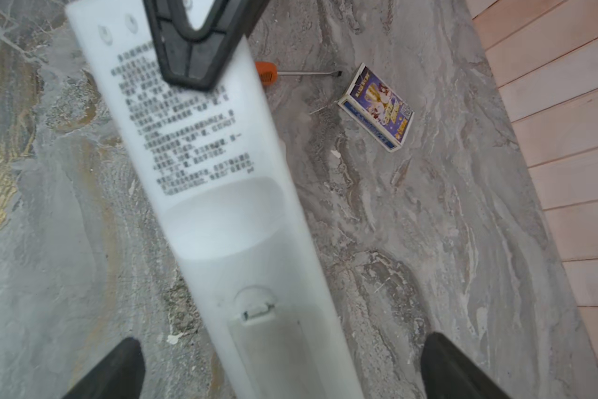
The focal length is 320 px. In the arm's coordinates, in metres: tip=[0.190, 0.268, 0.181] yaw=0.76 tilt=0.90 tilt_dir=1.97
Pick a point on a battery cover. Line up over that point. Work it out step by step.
Battery cover: pixel (278, 366)
Going straight down, the gripper lands at: (249, 345)
Gap right in the picture ≈ 0.012 m
Gap up in the picture ≈ -0.007 m
Picture right, in the arm's axes = (cos(yaw), sin(yaw)) = (cos(0.76), sin(0.76)) = (0.725, 0.689)
Picture up, in the arm's axes = (-sin(yaw), cos(yaw)) = (-0.689, 0.725)
Move = gap right × picture right + gap up × picture up = 0.012 × (0.725, 0.689) + (-0.007) × (-0.689, 0.725) = (0.014, 0.003) m
New position = tip + move = (0.190, 0.268) + (0.014, 0.003) = (0.204, 0.271) m
Distance to move = √(0.014² + 0.003²) = 0.014 m
Lined up already (within 0.02 m)? 0.014 < 0.02, so yes
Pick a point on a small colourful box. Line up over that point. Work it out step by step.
Small colourful box: pixel (377, 107)
Going straight down, the gripper lands at: (249, 345)
Gap right in the picture ≈ 0.194 m
Gap up in the picture ≈ 0.211 m
Picture right, in the arm's axes = (cos(yaw), sin(yaw)) = (cos(0.76), sin(0.76)) = (0.725, 0.689)
Picture up, in the arm's axes = (-sin(yaw), cos(yaw)) = (-0.689, 0.725)
Move = gap right × picture right + gap up × picture up = 0.194 × (0.725, 0.689) + 0.211 × (-0.689, 0.725) = (-0.005, 0.287) m
New position = tip + move = (0.190, 0.268) + (-0.005, 0.287) = (0.185, 0.555) m
Distance to move = √((-0.005)² + 0.287²) = 0.287 m
Lined up already (within 0.02 m)? 0.287 ≥ 0.02, so no
